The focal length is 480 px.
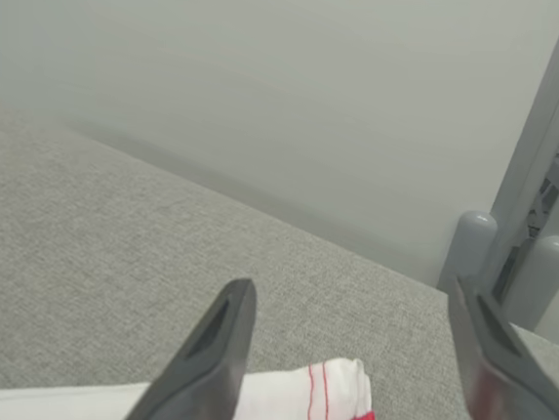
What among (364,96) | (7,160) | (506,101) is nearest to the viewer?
(7,160)

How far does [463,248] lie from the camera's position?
1.510 ft

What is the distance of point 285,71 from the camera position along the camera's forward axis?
1.671ft

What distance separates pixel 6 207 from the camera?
25.2cm

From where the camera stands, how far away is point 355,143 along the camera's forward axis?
19.94 inches

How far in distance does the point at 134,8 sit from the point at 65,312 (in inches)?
17.31

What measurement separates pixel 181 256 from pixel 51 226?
0.065 metres

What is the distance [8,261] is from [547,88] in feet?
1.209

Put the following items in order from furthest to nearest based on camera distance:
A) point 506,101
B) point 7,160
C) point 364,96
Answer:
1. point 364,96
2. point 506,101
3. point 7,160

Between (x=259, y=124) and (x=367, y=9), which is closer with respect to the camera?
(x=367, y=9)

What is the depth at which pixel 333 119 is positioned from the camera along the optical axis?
0.509m

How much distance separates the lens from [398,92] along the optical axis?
1.475ft

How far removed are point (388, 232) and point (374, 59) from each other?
0.598 ft

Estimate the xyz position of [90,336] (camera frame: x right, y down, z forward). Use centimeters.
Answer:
(-6.8, 4.6, 18.2)

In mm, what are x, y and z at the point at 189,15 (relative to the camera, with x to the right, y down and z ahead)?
(-88, -195, 517)

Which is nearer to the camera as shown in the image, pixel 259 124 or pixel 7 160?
pixel 7 160

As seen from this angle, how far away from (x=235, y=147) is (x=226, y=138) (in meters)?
0.015

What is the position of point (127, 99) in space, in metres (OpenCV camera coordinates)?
(-0.180, -0.132, 0.621)

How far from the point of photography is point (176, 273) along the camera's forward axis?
0.214 metres

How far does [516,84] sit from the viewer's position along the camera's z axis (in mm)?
379

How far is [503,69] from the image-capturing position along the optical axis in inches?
14.94

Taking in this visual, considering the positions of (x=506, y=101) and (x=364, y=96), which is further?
(x=364, y=96)

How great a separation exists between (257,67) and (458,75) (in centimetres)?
21.2
